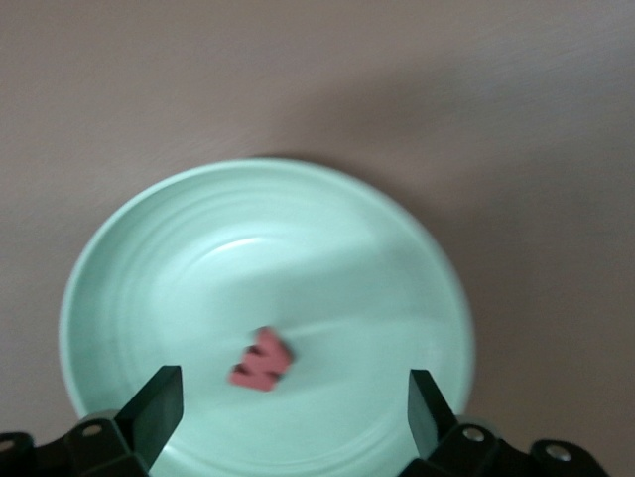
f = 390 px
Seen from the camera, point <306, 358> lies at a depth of 20.9cm.
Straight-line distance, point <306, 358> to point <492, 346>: 10.4cm.
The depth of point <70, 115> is 18.8cm.
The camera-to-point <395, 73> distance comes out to 18.1cm.
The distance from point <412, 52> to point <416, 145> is 4.3cm.
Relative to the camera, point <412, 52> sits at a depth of 17.9cm.
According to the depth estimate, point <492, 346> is 21.2cm from the camera.
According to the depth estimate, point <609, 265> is 20.1cm from the camera.
